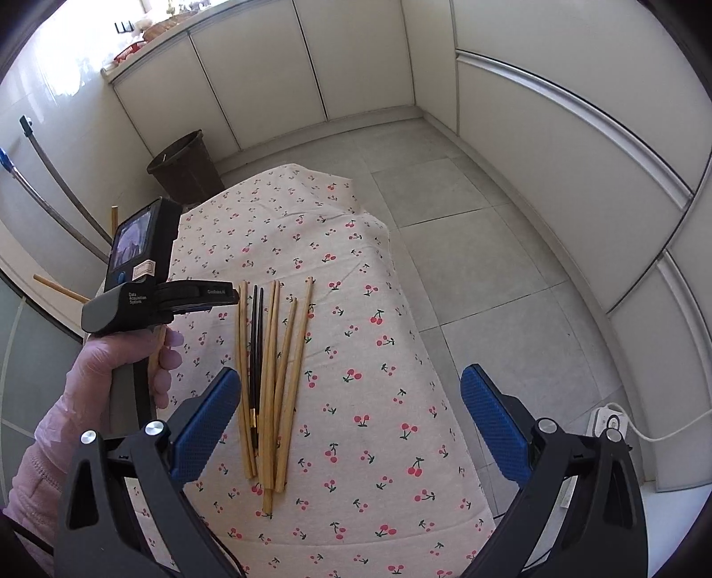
Comparing how far the tiled floor at column 489, row 231 and the surface at column 303, row 198 are from the camera, the nearer is the surface at column 303, row 198.
The camera depth at the dark bin at column 184, row 166 is seventy-seven centimetres.
The camera depth at the surface at column 490, row 340 is fifty centimetres.
